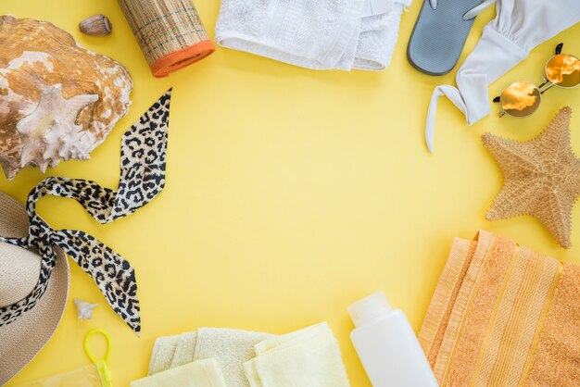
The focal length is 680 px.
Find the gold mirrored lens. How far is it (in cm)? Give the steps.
Pixel: (520, 99)
Opposite edges: (501, 106), (539, 92)
Apparent span = √((539 − 501)² + (106 − 92)²) = 40 px
Actual span ≈ 5.0 cm
Distance = focal length × actual span / apparent span = 680 × 5.0 / 40 = 85.0 cm
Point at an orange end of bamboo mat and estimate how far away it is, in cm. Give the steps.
Pixel: (182, 58)
Opposite edges: (151, 70), (213, 45)
Apparent span = √((213 − 151)² + (70 − 45)²) = 67 px
Actual span ≈ 8.0 cm
Distance = focal length × actual span / apparent span = 680 × 8.0 / 67 = 81.2 cm
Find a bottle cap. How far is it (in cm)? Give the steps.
Pixel: (369, 308)
Opposite edges: (350, 318), (386, 300)
Apparent span = √((386 − 350)² + (318 − 300)²) = 40 px
Actual span ≈ 4.8 cm
Distance = focal length × actual span / apparent span = 680 × 4.8 / 40 = 81.6 cm
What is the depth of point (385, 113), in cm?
86.5
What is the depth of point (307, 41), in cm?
82.2
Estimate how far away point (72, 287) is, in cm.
85.0
